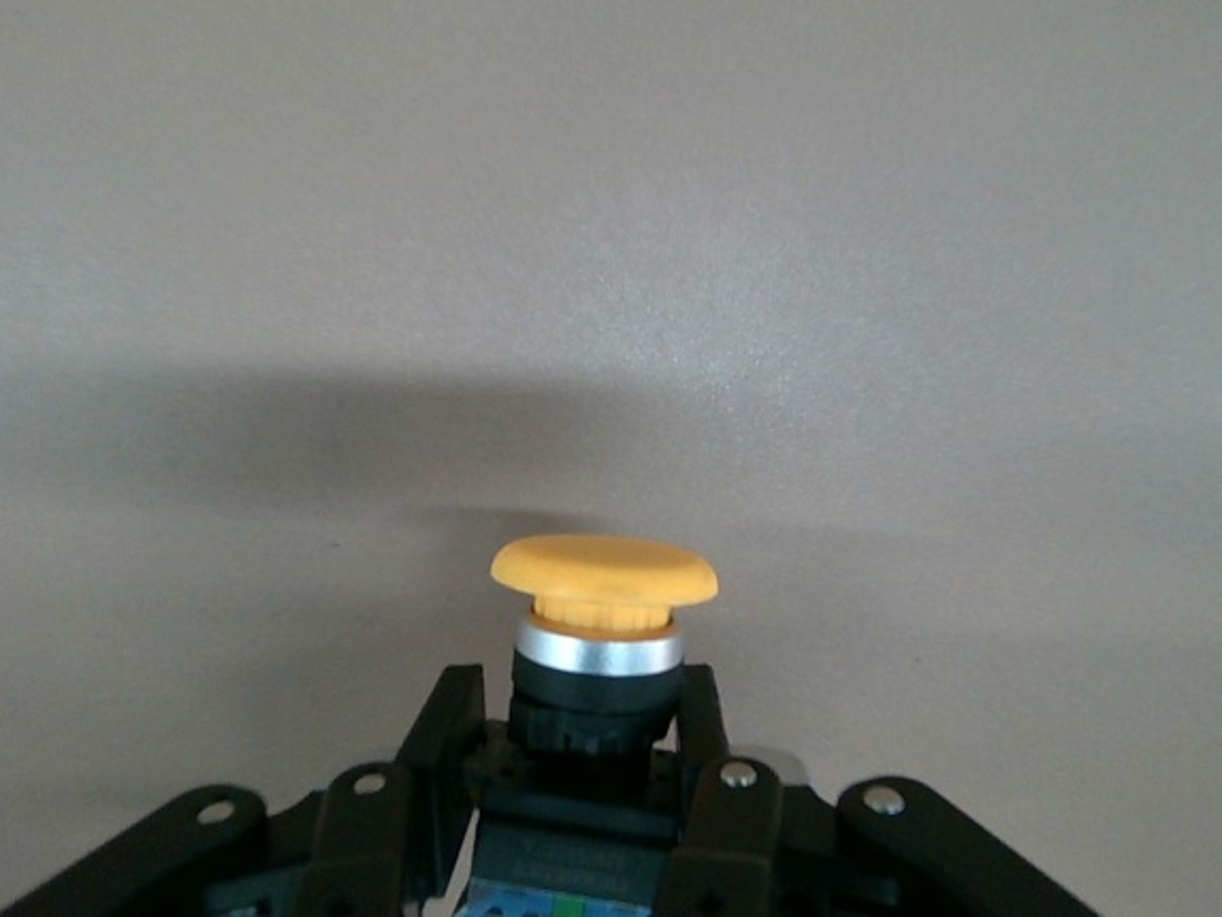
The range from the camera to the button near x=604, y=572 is 13.5 centimetres.
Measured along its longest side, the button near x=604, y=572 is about 3.9 centimetres.
